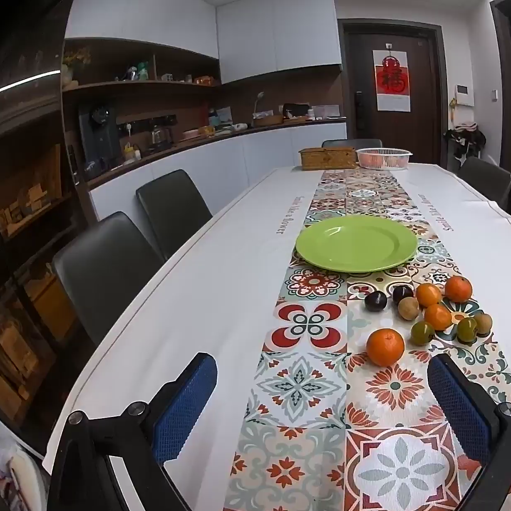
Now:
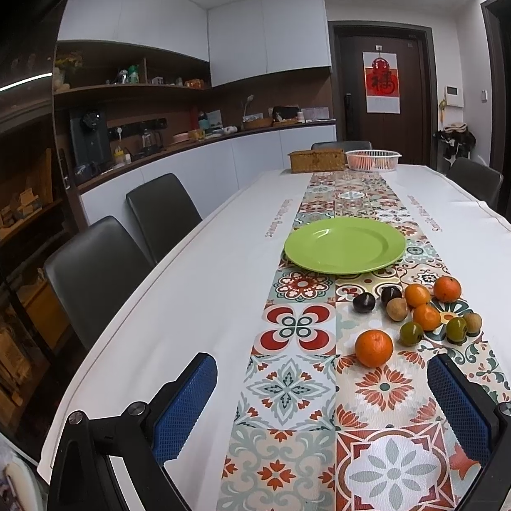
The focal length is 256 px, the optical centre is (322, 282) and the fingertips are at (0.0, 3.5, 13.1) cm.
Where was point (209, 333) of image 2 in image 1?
[218, 331]
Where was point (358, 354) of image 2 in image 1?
[369, 352]
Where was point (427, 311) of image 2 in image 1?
[438, 311]
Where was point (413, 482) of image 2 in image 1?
[421, 481]
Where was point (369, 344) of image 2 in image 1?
[381, 343]
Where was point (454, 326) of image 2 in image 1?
[465, 326]
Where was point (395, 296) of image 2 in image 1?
[406, 295]
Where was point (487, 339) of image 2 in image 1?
[497, 340]
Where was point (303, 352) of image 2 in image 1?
[314, 349]
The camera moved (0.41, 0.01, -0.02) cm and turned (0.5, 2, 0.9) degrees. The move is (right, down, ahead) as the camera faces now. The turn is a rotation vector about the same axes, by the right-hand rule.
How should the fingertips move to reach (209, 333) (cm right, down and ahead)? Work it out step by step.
Match in image 1: (218, 331)
Lens distortion: too large to triangulate
Depth: about 31.8 cm
Right of the camera: about -15.2 cm
Down from the camera: about 7.0 cm
From the fingertips = (right, down, depth) - fingertips = (-15.2, 7.0, 31.8) - (0.0, 3.5, 13.1) = (-15.2, 3.5, 18.7) cm
Would the fingertips close on that exact spot? no
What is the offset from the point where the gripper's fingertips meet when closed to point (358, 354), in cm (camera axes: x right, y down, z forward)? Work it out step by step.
Match in image 1: (369, 352)
Lens distortion: small
With the camera's turn undone = (369, 352) rotated by (-0.5, -2, -0.9) degrees = (361, 353)
Shift in x = 361 - 358 = 3 px, too small to triangulate
Depth: about 25.1 cm
Right of the camera: about 3.6 cm
Down from the camera: about 7.3 cm
From the fingertips = (right, down, depth) - fingertips = (3.6, 7.3, 25.1) - (0.0, 3.5, 13.1) = (3.6, 3.8, 12.0) cm
Would the fingertips close on that exact spot? no
